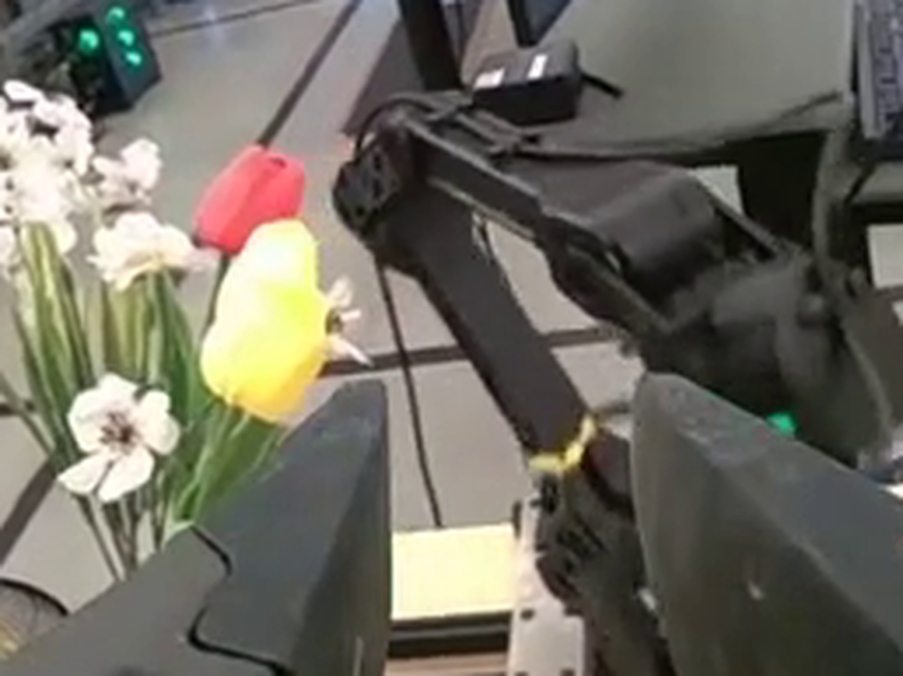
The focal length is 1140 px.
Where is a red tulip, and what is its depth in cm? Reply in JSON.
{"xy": [253, 197], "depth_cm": 42.8}
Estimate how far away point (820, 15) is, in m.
1.263
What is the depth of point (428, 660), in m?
0.786
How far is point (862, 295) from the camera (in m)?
0.444
